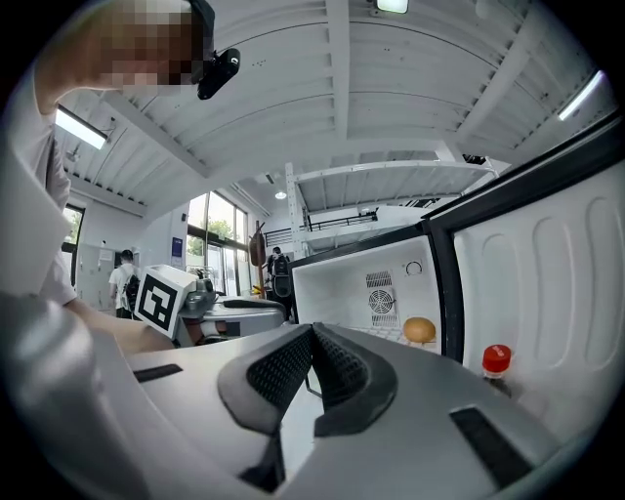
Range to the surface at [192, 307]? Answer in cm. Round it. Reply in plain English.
Maybe 14 cm.
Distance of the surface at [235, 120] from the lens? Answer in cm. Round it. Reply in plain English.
Roughly 117 cm.
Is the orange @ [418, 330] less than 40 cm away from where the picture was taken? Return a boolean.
True
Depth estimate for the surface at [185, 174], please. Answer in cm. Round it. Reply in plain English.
164 cm or so.
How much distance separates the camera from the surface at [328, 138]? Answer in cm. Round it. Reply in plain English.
Approximately 154 cm.
